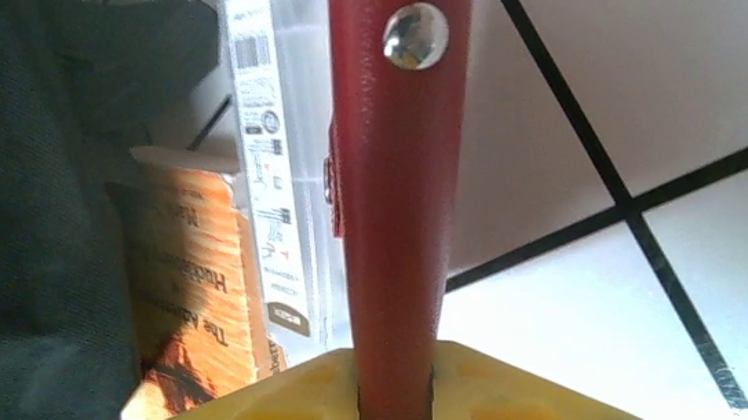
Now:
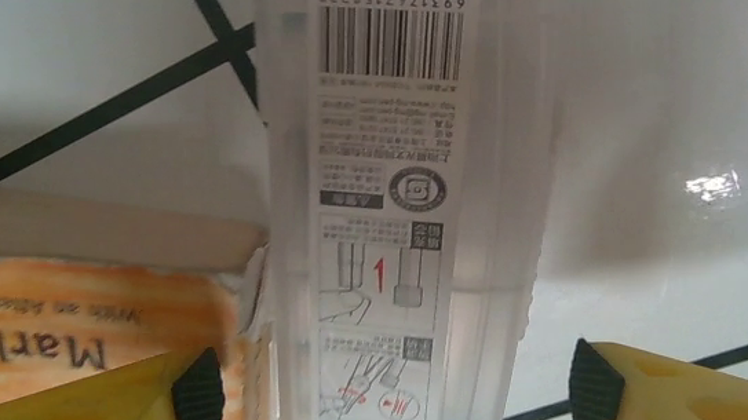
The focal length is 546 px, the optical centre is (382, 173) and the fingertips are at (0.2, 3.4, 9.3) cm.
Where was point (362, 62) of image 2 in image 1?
[247, 62]
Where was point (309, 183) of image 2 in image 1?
[241, 124]
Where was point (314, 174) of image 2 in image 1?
[242, 118]
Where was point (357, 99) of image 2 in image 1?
[248, 80]
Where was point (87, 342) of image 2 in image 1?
[191, 210]
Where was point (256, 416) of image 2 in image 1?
[248, 262]
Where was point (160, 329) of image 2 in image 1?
[209, 204]
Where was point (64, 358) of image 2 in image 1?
[186, 219]
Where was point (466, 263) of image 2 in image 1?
[293, 162]
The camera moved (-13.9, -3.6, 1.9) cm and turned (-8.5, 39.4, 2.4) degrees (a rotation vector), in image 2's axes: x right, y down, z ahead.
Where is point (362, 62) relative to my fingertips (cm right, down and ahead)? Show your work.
In image 1: (247, 62)
Lens distortion: small
Without the rotation = (247, 62) rotated by (8.5, -39.4, -2.4) degrees = (-398, -113)
Disparity in x = -398 - 362 = -760 px
Pixels from centre = -398 - 382 = -780 px
Depth = (focal length * move right - pixels from centre * move ahead) / disparity = (546 * (-13.9) - (-780) * 1.9) / (-760) = (-7589.4 - (-1482)) / (-760) = -6107.4 / (-760) = 8.0 cm
Right of the camera = (x - centre x) * depth / focal length = (362 - 382) * 8.0 / 546 = -0.3 cm
Down from the camera = (y - centre y) * depth / focal length = (62 - 173) * 8.0 / 546 = -1.6 cm
From the fingertips = (right, down, depth) - fingertips = (-0.3, -1.6, 8.0) - (0.2, 3.4, 9.3) = (-0.5, -5.0, -1.3) cm
Would the fingertips close on that exact spot? no
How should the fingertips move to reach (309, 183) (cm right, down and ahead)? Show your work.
In image 1: (241, 124)
Lens distortion: small
Without the rotation = (241, 124) rotated by (8.5, -39.4, -2.4) degrees = (-394, -3)
Disparity in x = -394 - 309 = -703 px
Pixels from centre = -394 - 382 = -776 px
Depth = (focal length * move right - pixels from centre * move ahead) / disparity = (546 * (-13.9) - (-776) * 1.9) / (-703) = (-7589.4 - (-1474.4)) / (-703) = -6115 / (-703) = 8.7 cm
Right of the camera = (x - centre x) * depth / focal length = (309 - 382) * 8.7 / 546 = -1.2 cm
Down from the camera = (y - centre y) * depth / focal length = (183 - 173) * 8.7 / 546 = 0.2 cm
From the fingertips = (right, down, depth) - fingertips = (-1.2, 0.2, 8.7) - (0.2, 3.4, 9.3) = (-1.4, -3.2, -0.6) cm
Would the fingertips close on that exact spot? no
